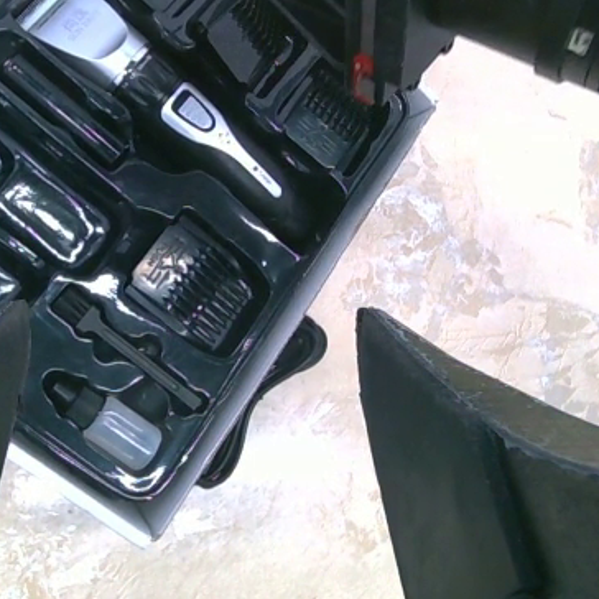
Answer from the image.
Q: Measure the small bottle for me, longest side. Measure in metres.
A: 0.055 m
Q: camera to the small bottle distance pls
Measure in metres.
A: 0.279 m
